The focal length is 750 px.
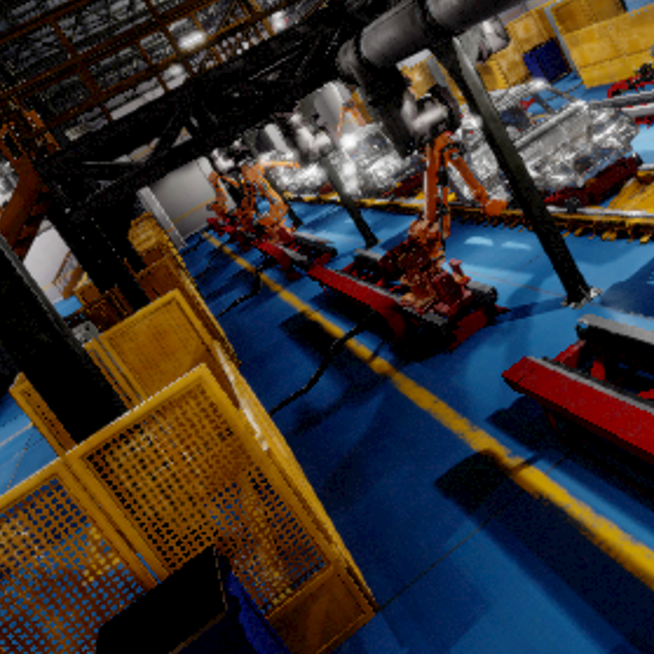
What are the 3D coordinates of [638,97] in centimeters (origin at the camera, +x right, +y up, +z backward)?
(598, 438, -1320)

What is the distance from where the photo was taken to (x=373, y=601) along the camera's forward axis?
575 cm

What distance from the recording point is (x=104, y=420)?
7.08 metres

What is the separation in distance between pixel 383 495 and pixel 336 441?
162 centimetres

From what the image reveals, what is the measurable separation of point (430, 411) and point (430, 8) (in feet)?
13.4

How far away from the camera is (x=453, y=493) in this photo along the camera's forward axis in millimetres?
6425

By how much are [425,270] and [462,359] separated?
142 cm

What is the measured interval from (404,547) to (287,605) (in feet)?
3.66

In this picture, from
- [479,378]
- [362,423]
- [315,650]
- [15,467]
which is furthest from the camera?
[15,467]

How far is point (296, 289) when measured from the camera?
1616 centimetres

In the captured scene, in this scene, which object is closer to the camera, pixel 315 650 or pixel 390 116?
pixel 315 650

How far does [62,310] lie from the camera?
133 feet

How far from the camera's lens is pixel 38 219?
39.9 ft

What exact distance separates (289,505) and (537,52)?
63.5ft

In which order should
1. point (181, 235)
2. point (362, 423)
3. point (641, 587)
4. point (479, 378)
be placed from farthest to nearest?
point (181, 235) → point (362, 423) → point (479, 378) → point (641, 587)

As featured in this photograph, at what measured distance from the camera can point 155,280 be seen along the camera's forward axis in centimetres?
1281

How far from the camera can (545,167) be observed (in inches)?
390

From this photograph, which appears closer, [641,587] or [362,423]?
[641,587]

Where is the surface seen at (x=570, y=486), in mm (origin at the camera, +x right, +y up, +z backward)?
(1850, -1169, -5587)

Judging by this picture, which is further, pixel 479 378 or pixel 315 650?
pixel 479 378

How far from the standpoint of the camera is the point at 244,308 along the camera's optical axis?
56.8ft

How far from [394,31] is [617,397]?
3.79 m

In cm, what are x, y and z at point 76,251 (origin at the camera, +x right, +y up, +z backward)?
(-441, 146, -1432)
